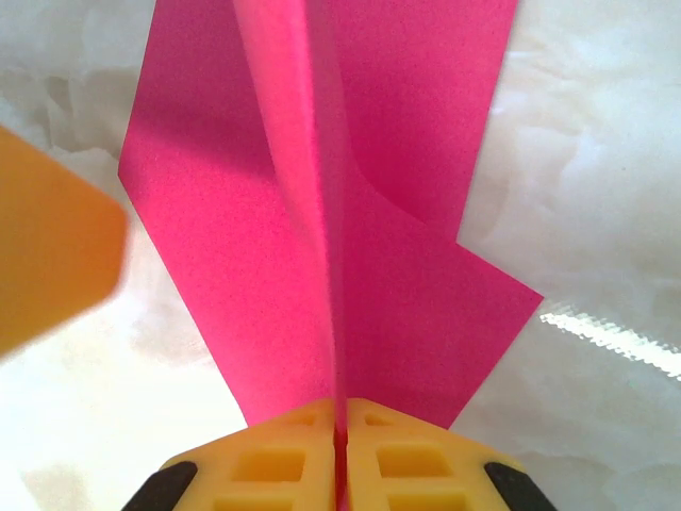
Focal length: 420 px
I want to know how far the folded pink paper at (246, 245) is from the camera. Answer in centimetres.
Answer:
10.8
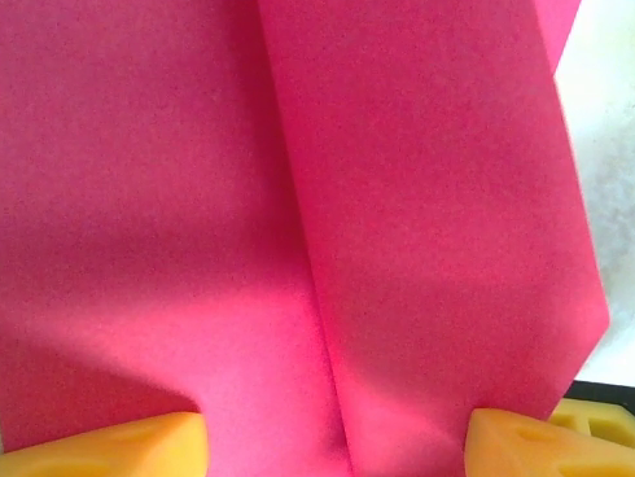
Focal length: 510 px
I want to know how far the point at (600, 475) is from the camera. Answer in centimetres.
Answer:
6.9
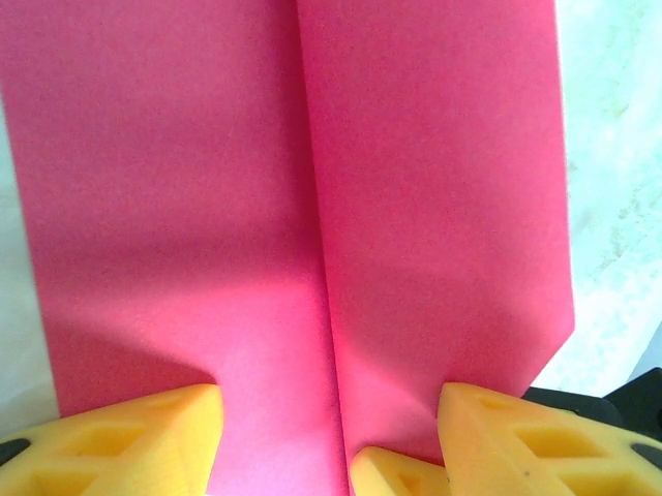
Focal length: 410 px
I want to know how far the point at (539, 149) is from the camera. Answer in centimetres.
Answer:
8.1
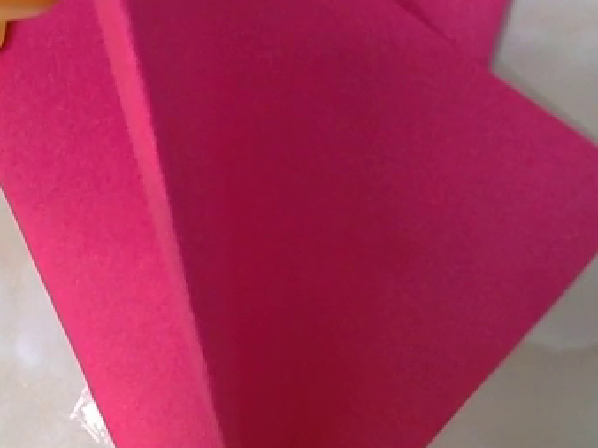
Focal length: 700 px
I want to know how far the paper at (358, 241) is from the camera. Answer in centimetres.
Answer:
8.6
